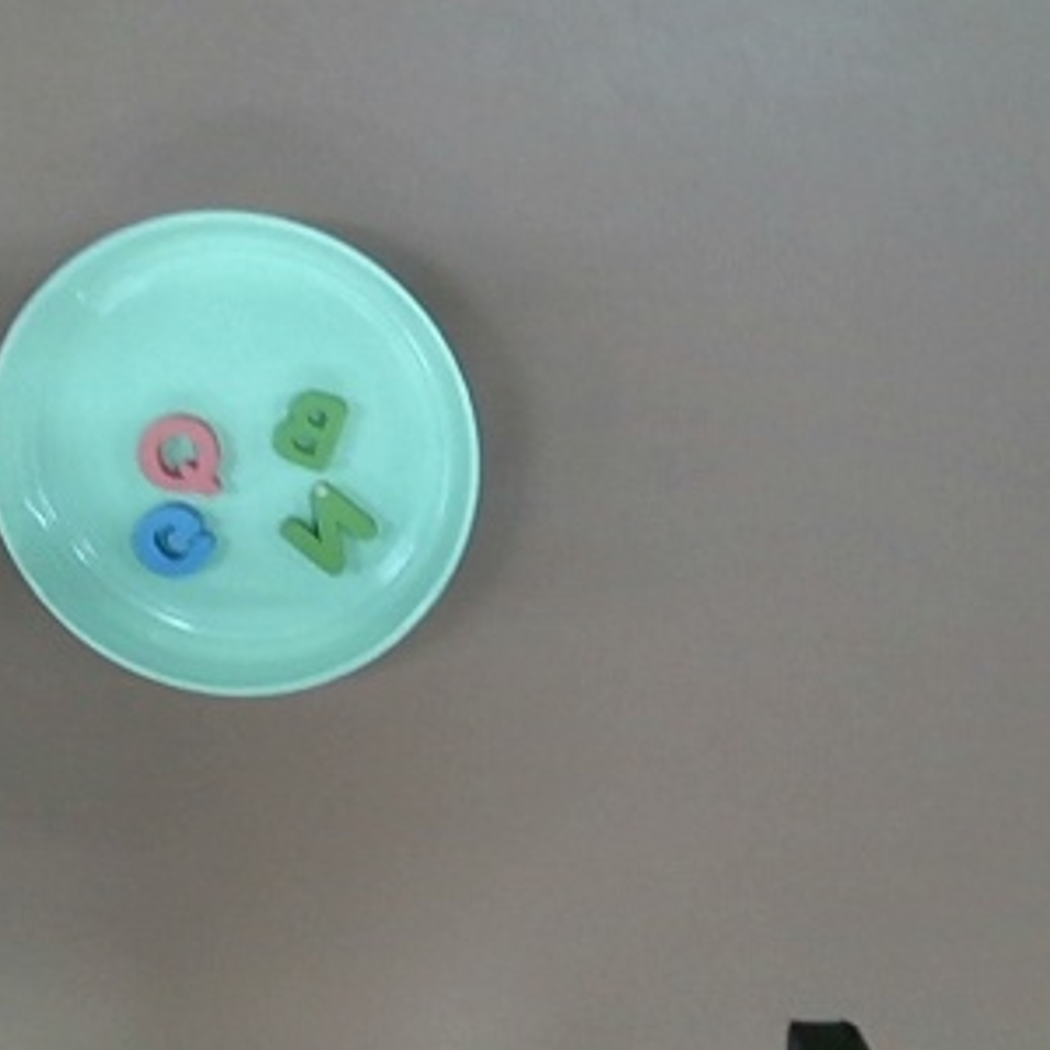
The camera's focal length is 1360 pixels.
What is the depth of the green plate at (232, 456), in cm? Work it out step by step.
Actual size ~ 19.7 cm
Edge pixels: (231, 215), (231, 694)
Size in pixels = 694 - 215 = 479 px
Distance from the camera = focal length * actual size / size in pixels = 1360 * 19.7 / 479 = 55.9 cm
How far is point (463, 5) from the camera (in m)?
0.51
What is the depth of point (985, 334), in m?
0.55
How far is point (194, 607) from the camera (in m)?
0.58
